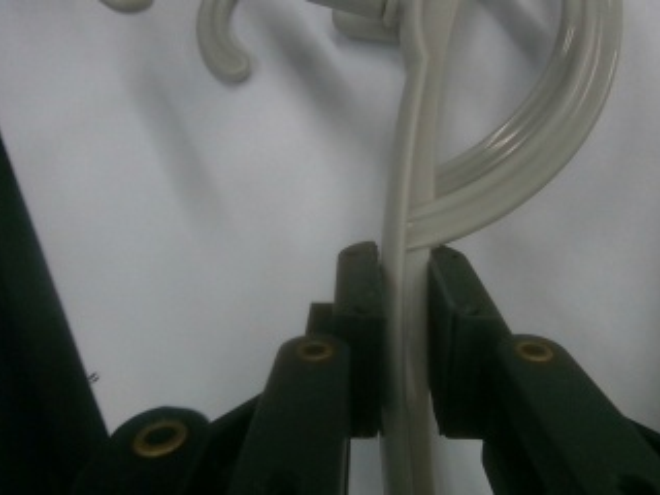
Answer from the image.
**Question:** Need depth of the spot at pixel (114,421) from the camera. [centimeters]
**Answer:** 14.3

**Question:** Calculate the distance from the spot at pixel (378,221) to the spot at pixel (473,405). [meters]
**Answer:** 0.076

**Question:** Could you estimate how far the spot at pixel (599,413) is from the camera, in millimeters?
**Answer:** 54

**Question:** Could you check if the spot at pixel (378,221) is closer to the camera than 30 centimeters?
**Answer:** Yep.

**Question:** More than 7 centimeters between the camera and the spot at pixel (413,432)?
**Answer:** Yep.

